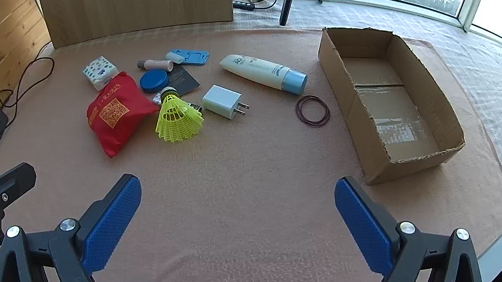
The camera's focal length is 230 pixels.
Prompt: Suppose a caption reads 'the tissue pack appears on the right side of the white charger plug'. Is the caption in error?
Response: yes

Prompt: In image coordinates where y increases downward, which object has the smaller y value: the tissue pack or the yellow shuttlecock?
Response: the tissue pack

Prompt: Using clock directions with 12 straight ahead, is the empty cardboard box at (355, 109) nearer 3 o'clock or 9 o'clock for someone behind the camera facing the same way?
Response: 3 o'clock

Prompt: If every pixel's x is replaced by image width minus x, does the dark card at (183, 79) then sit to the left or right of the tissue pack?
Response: left

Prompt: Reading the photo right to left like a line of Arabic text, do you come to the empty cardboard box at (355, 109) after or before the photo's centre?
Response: before

